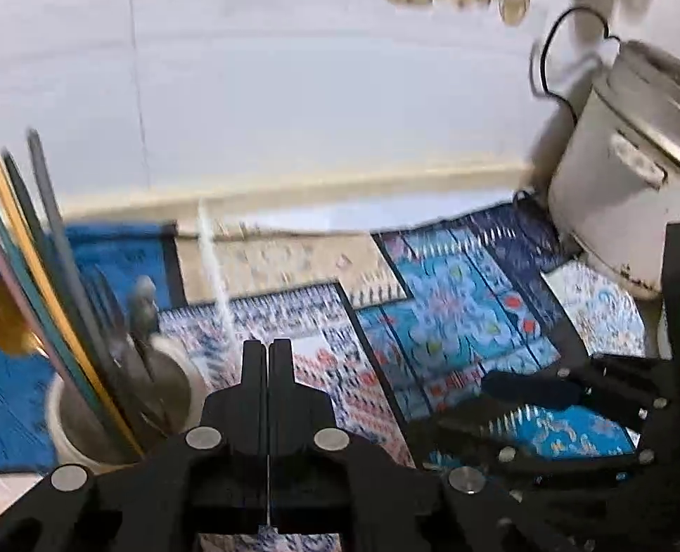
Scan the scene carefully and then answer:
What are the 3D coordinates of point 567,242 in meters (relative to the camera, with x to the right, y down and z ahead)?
(0.294, -0.036, 0.499)

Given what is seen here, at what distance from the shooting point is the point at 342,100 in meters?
0.400

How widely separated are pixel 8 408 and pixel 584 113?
0.700 m

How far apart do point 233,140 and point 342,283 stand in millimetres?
174

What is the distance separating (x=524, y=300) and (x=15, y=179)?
46.9cm

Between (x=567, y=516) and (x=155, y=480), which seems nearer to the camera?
(x=155, y=480)

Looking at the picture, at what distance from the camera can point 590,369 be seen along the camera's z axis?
20.3 cm

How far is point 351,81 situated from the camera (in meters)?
0.388

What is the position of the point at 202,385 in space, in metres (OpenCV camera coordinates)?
(-0.075, 0.062, 0.227)

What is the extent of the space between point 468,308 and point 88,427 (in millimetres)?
355

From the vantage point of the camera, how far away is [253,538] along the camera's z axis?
25.2 cm

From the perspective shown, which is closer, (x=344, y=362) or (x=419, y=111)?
(x=344, y=362)

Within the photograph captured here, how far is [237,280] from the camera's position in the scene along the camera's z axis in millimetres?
400

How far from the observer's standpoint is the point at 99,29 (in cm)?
25.9

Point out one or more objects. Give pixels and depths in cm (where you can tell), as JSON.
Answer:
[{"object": "white tiled wall", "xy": [269, 72], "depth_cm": 35.0}, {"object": "white cooker", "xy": [642, 185]}]

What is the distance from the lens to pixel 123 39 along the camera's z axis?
0.897 ft

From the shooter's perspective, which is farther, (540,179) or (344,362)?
(540,179)

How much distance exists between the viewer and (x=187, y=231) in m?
0.396
